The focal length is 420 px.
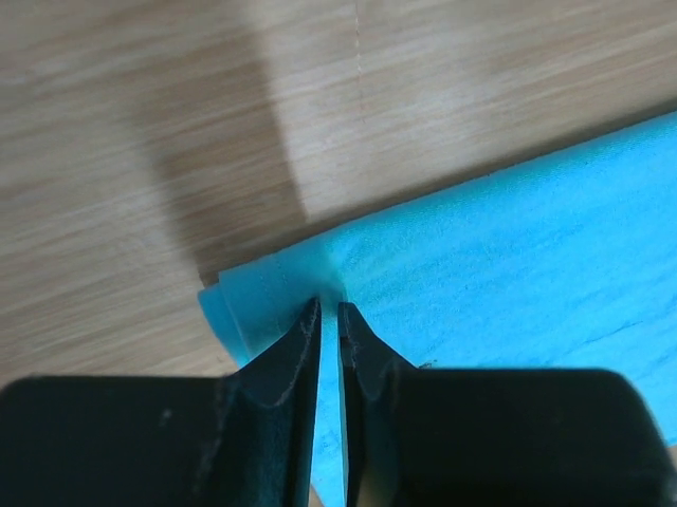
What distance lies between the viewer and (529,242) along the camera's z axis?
0.155 metres

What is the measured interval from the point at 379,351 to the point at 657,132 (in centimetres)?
13.1

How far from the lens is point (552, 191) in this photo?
0.146 metres

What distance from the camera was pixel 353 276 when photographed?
0.145 metres

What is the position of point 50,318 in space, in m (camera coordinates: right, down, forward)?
(-0.088, 0.019, 0.126)

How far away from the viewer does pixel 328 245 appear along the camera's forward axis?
0.442 feet

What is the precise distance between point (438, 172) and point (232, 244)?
7.0 cm

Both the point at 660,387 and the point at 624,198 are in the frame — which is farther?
the point at 660,387

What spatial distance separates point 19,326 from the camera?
4.89 inches

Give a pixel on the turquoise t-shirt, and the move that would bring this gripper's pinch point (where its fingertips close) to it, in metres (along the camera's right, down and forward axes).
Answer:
[509, 263], offset (0.068, -0.015, 0.009)

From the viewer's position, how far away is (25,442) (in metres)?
0.030

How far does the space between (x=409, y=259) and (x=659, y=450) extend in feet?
0.386

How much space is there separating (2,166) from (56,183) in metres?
0.011

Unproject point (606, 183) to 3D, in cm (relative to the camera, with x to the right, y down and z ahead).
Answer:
(9.8, -2.7, 15.1)

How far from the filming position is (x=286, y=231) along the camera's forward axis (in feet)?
0.434

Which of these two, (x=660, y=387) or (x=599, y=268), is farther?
(x=660, y=387)

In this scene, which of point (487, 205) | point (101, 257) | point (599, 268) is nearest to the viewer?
point (101, 257)

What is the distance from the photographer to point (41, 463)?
0.029 metres
